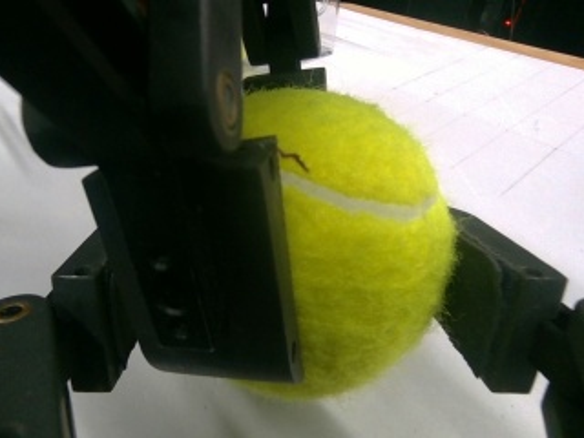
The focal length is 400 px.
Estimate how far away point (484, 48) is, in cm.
38.1
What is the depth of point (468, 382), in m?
0.134
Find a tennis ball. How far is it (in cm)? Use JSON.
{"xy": [369, 225], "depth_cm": 6.5}
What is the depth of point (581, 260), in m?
0.175
